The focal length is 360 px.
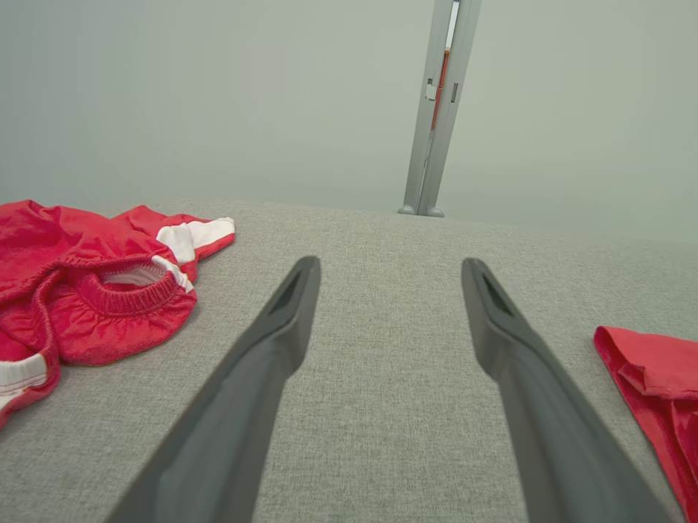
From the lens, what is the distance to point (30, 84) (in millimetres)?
648

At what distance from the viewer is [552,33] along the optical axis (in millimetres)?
589

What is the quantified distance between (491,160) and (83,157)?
0.82 m

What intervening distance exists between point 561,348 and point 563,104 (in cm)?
60.8

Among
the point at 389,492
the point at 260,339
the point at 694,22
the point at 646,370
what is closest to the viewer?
the point at 260,339

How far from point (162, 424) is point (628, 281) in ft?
1.36

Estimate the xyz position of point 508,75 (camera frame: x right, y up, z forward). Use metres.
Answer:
(0.299, 0.351, 0.628)

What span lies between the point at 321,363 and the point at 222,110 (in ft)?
1.99

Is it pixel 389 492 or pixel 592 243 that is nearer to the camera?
pixel 389 492

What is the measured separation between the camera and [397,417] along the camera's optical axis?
20.7cm

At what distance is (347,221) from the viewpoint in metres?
0.42

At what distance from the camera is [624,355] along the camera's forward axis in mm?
225

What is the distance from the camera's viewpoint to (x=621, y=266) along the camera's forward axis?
364 millimetres

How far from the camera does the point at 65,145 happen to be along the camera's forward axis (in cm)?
70.9

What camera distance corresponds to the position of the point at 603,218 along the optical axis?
0.78 m

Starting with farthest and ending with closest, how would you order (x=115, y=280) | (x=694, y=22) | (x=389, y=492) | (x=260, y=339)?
(x=694, y=22) > (x=115, y=280) > (x=389, y=492) > (x=260, y=339)

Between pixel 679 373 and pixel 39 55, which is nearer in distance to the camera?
pixel 679 373

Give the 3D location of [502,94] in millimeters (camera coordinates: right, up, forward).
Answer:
(295, 323, 646)

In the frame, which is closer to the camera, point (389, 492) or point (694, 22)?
point (389, 492)

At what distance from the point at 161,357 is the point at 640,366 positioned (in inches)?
12.26

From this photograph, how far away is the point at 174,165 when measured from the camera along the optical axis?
733mm

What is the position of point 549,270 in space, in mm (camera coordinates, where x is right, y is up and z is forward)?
(204, -9, 345)

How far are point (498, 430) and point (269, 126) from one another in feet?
2.14
